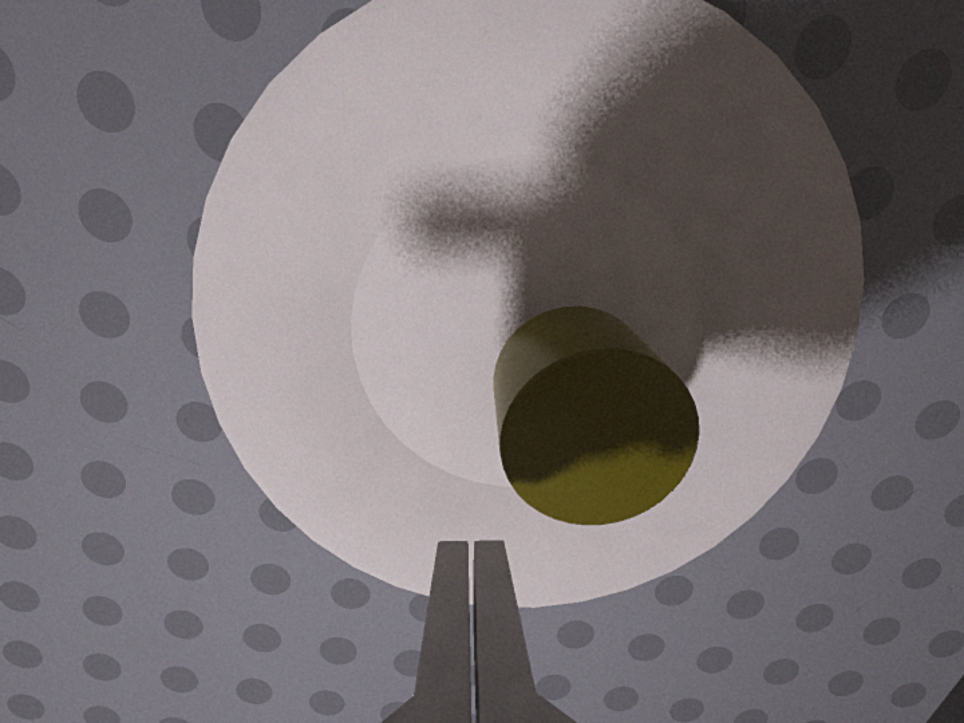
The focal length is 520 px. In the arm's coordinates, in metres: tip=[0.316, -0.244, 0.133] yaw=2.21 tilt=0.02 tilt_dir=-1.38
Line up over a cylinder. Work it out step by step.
Cylinder: at (591, 418)
Where the gripper would land: (471, 409)
Offset right in the image ≈ 0.030 m
Offset up in the image ≈ 0.018 m
Image right, in the arm's axes = (cos(yaw), sin(yaw)) = (cos(2.21), sin(2.21)) = (-0.597, 0.803)
Image up, in the arm's axes = (-sin(yaw), cos(yaw)) = (-0.803, -0.597)
Move = offset right * image right + offset up * image up = 0.030 * (-0.597, 0.803) + 0.018 * (-0.803, -0.597) = (-0.032, 0.013) m
New position = tip + move = (0.316, -0.244) + (-0.032, 0.013) = (0.284, -0.231) m
Length of the move = sqrt((-0.032)^2 + 0.013^2) = 0.035 m
Already lined up (within 0.02 m)? 0.035 >= 0.02, so no
